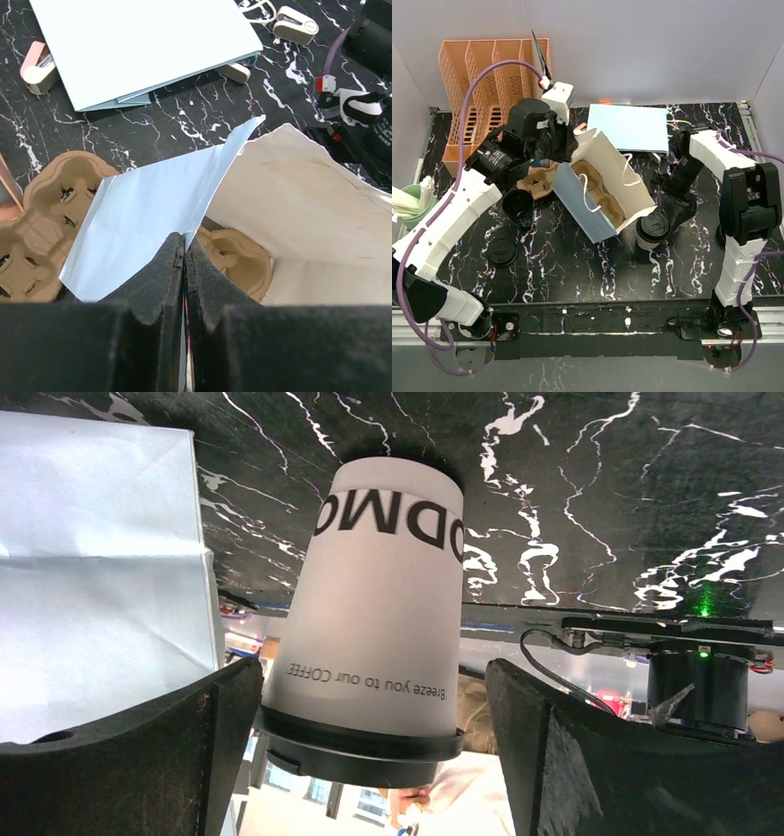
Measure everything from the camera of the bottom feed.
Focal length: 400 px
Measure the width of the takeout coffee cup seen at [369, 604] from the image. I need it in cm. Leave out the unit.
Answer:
6.6
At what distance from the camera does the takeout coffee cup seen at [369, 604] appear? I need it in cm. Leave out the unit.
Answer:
13.7
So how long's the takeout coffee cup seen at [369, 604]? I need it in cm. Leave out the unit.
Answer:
12.0
